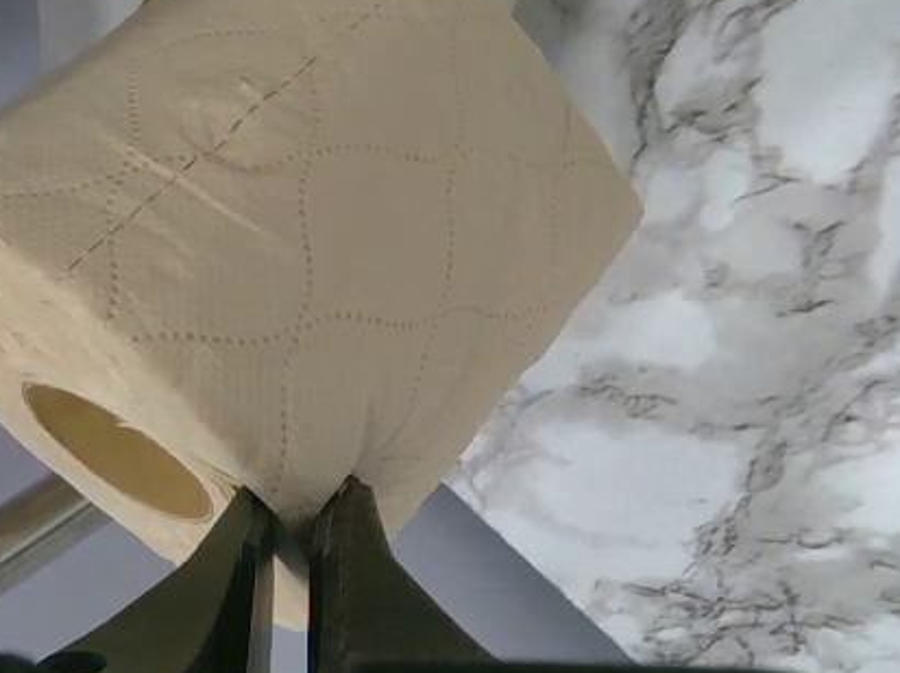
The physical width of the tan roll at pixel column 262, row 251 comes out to 12.5 cm.
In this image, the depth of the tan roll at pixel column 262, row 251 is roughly 12.4 cm.
